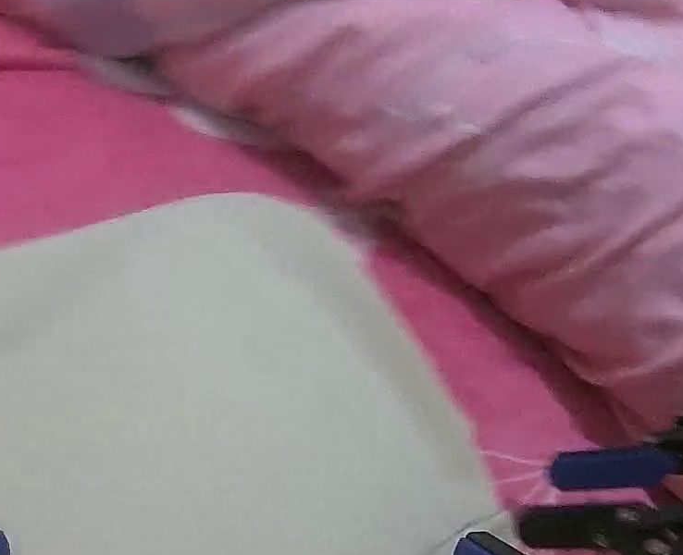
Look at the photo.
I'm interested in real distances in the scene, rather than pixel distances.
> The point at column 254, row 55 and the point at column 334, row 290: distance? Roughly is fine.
roughly 19 centimetres
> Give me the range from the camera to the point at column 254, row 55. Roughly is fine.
Approximately 43 centimetres.
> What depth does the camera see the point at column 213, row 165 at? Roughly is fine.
It's roughly 44 centimetres from the lens.
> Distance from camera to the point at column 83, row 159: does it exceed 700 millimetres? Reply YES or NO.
NO
